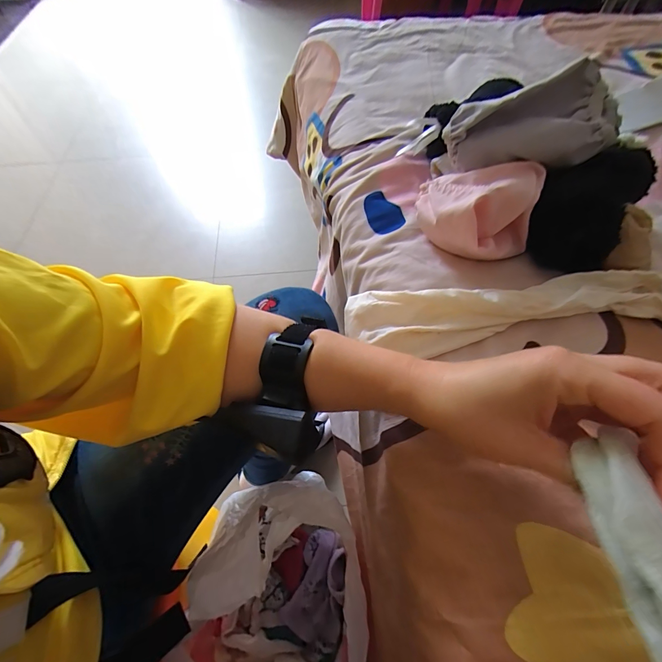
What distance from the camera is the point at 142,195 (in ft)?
3.884

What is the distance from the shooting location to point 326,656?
1.634ft

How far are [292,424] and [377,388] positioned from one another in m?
0.064

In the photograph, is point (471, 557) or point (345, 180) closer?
point (471, 557)

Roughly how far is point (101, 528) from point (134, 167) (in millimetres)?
1171

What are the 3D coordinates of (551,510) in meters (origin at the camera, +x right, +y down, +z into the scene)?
(0.145, 0.118, 0.222)

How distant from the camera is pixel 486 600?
20.4 centimetres

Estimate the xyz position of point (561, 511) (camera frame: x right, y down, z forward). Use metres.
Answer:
(0.151, 0.118, 0.221)

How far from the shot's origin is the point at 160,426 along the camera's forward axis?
0.260 metres

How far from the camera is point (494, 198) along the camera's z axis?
0.913 feet

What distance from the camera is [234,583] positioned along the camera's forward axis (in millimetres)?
343

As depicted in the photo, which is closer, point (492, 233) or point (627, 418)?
point (627, 418)

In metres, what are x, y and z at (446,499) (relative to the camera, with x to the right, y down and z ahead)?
(0.081, 0.119, 0.237)

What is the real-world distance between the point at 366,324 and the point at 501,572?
196 millimetres

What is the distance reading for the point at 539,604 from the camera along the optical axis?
0.198 meters

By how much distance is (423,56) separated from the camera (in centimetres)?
55.0

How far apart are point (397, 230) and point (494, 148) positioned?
11.0 centimetres

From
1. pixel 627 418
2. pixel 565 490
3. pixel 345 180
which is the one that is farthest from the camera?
pixel 345 180

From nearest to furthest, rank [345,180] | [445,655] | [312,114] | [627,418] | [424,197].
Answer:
[627,418] → [445,655] → [424,197] → [345,180] → [312,114]

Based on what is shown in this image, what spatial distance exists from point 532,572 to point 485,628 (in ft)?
0.142

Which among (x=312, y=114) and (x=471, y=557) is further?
(x=312, y=114)

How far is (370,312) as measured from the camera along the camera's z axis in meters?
0.301

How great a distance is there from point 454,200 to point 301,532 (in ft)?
1.842
